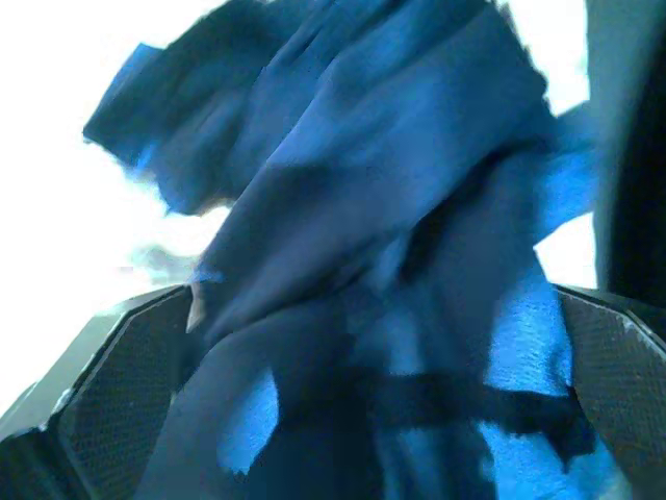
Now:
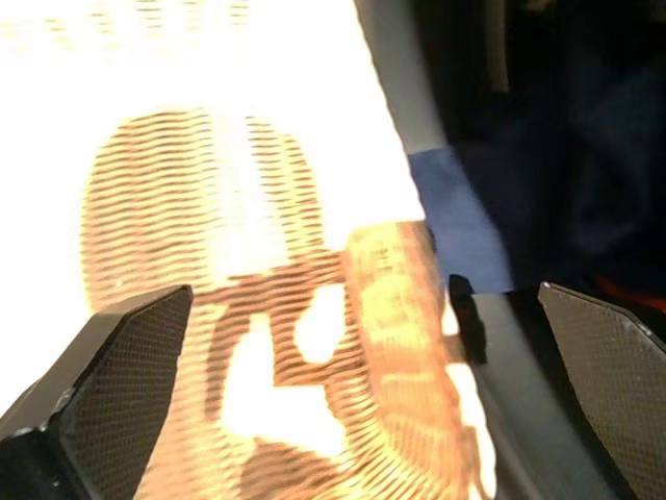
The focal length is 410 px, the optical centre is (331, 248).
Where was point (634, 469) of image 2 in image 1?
on the gripper
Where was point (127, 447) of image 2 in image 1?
on the gripper
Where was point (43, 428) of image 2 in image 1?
on the gripper
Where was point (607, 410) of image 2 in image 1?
on the gripper
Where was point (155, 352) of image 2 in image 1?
on the gripper
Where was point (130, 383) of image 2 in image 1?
on the gripper
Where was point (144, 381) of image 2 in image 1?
on the gripper
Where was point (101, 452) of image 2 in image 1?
on the gripper
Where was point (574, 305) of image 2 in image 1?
on the gripper
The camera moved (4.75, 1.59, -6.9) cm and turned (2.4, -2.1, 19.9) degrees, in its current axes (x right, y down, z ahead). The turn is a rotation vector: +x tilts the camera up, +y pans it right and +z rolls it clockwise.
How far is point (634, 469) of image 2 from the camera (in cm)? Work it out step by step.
In image 1: it moves with the camera, so can't triangulate
Estimated depth ≈ 7.3 cm
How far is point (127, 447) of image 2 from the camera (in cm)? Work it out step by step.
In image 1: it moves with the camera, so can't triangulate
Estimated depth ≈ 7.5 cm
